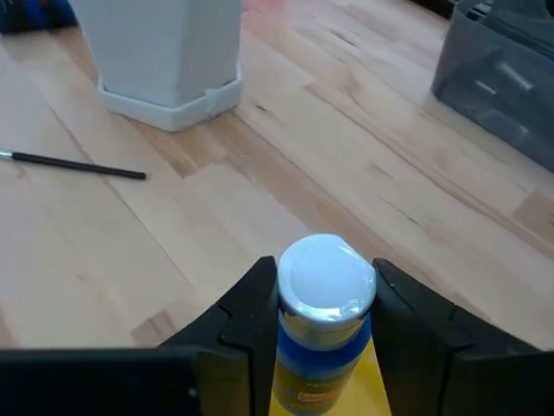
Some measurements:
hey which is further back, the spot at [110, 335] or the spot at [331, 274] The spot at [110, 335].
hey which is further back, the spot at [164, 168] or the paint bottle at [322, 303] The spot at [164, 168].
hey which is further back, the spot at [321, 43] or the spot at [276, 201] The spot at [321, 43].
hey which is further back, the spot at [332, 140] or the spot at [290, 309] The spot at [332, 140].
